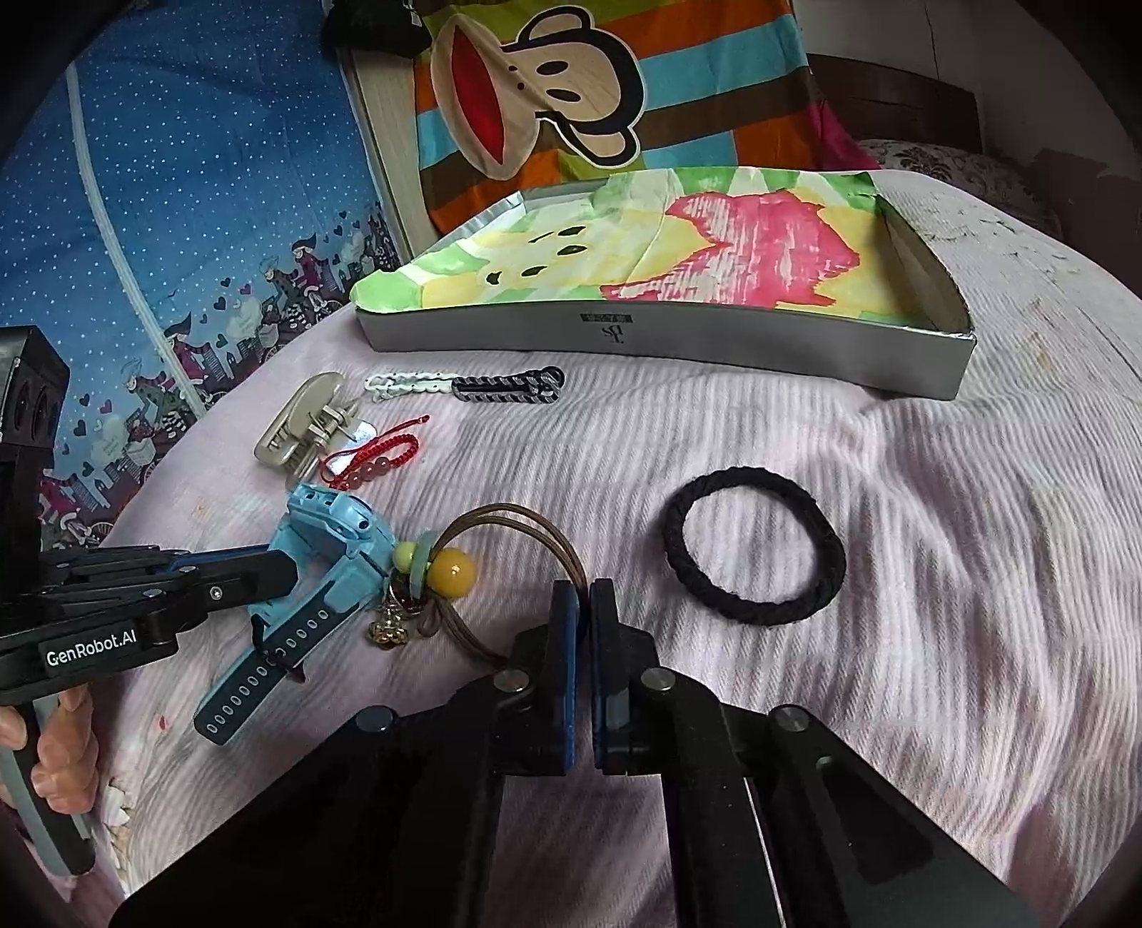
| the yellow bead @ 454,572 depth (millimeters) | 141 |
